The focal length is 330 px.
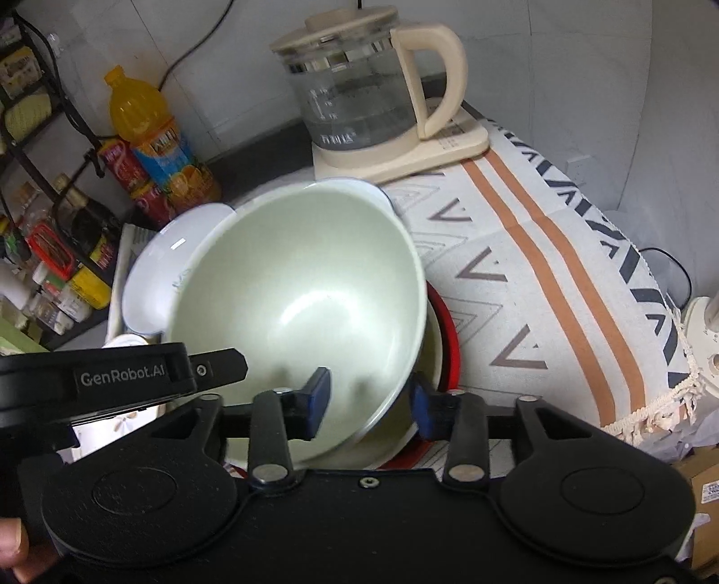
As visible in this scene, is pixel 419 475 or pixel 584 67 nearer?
pixel 419 475

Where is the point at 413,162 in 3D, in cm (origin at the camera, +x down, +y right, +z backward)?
(-15.2, 5.0, -35.9)

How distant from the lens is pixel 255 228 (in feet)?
0.584

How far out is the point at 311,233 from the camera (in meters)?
0.181

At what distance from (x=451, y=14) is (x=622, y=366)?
1.714 ft

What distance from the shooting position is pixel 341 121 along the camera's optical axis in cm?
32.0

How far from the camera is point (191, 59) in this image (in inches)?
13.44

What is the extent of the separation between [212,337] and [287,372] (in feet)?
0.163

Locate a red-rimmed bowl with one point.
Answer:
(445, 342)

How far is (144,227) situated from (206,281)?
16.36 inches

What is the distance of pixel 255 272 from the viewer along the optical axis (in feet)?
0.621

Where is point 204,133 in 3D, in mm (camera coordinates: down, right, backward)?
(-262, -266, -447)

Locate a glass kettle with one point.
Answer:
(360, 90)

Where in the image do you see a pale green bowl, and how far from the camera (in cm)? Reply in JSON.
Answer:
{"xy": [306, 288], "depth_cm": 19.7}

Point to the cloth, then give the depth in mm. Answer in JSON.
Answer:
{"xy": [539, 252], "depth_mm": 273}

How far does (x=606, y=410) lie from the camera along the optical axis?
19.3 cm

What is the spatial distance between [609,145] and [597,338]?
725mm

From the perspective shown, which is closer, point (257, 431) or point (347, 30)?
point (257, 431)

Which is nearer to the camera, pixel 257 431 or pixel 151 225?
pixel 257 431

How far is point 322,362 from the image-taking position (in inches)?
7.27

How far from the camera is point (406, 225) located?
1.099 ft

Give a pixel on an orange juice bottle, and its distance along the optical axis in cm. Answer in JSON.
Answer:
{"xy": [153, 130], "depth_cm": 34.1}
